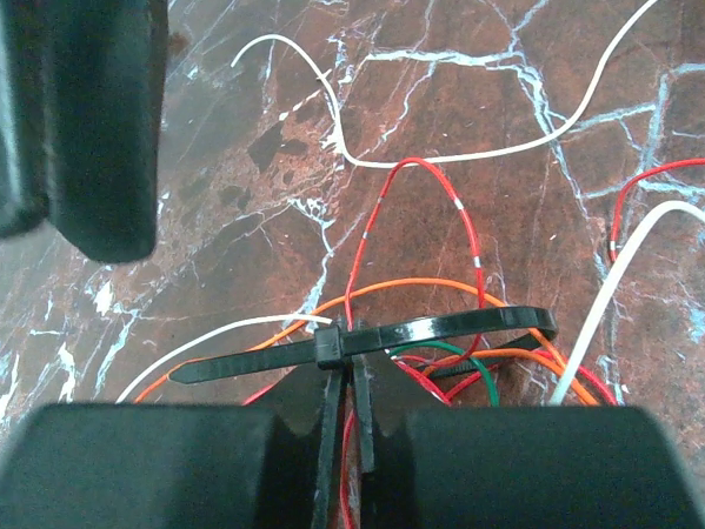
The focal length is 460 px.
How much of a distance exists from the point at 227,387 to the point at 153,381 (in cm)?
4.8

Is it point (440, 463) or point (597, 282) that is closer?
point (440, 463)

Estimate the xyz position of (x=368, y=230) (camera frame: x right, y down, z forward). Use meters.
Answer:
(0.007, -0.014, 0.192)

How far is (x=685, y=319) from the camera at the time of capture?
0.126 m

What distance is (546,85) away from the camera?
18.0 cm

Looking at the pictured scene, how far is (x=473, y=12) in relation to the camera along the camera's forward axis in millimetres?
216

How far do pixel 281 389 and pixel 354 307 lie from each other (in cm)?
9.2

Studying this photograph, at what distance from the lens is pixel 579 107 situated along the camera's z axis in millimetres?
169

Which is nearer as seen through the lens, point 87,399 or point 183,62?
point 87,399

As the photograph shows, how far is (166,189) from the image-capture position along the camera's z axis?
0.280m

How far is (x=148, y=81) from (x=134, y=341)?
0.587 feet

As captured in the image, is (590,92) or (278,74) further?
(278,74)

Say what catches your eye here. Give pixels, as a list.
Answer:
- zip tie [444,330]

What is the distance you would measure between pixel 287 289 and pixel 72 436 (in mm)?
167

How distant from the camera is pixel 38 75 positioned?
64mm

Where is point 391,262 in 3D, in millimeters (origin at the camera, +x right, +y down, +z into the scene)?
(15, -1, 180)

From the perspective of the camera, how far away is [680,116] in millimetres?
150

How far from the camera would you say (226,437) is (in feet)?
0.107
